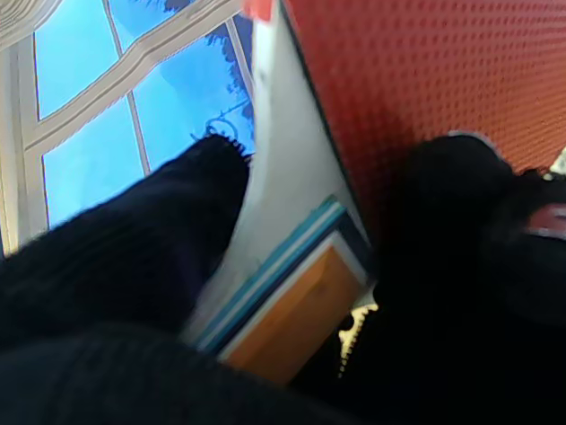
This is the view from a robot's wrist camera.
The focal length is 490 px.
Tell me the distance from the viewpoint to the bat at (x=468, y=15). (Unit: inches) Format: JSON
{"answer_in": 4}
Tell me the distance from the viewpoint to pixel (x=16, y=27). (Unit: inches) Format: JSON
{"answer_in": 40}
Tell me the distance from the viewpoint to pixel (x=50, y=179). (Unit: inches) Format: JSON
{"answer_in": 33}
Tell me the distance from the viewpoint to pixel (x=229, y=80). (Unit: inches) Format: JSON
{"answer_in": 27}
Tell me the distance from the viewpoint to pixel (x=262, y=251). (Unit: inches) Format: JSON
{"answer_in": 3}
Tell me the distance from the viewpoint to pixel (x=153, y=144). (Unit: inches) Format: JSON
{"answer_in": 29}
